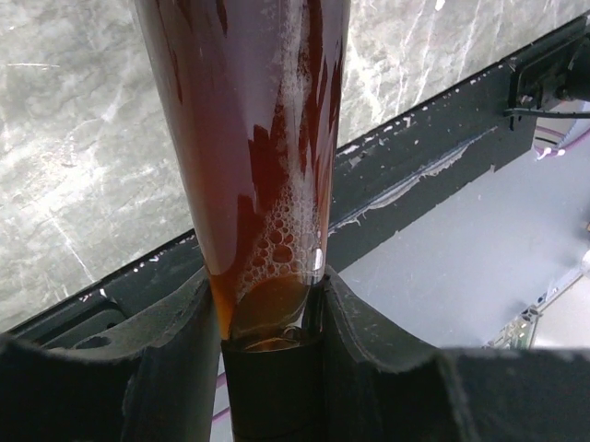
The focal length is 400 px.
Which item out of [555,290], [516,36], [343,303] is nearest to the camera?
[343,303]

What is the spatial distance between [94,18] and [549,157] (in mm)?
528

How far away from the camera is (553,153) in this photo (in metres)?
0.501

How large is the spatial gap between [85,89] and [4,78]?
0.115 ft

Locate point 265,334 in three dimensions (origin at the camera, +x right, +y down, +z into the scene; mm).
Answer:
(-9, 33, 116)

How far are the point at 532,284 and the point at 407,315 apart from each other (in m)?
0.332

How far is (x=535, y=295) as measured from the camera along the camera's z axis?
2.360ft

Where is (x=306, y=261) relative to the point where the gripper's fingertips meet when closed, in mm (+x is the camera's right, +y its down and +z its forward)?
(11, -7, -35)

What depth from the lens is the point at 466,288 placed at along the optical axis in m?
0.551

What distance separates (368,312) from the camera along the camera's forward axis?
95mm

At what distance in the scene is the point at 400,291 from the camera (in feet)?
1.512

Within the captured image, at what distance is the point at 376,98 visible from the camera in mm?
316

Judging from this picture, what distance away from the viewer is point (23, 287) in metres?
0.235

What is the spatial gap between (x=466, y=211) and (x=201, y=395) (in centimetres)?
42.6

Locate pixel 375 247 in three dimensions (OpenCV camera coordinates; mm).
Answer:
(79, 26, 394)

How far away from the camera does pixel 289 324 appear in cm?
11.7

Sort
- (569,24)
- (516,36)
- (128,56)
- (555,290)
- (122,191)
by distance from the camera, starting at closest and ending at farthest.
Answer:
1. (128,56)
2. (122,191)
3. (516,36)
4. (569,24)
5. (555,290)

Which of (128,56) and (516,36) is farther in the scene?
(516,36)

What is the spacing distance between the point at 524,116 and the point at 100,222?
0.418 metres

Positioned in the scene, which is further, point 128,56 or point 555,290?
point 555,290

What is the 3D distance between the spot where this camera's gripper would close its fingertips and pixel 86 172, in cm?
14.3

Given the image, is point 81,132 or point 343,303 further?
point 81,132

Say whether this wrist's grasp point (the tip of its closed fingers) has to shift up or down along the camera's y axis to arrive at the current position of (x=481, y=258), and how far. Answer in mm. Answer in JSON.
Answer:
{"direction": "down", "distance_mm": 32}

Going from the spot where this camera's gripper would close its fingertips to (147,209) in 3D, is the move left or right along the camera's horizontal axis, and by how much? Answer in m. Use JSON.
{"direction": "left", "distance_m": 0.088}

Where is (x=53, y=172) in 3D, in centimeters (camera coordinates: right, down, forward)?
(-13.3, -2.7, 21.7)

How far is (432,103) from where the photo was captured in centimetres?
35.2

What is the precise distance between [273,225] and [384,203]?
0.279 metres
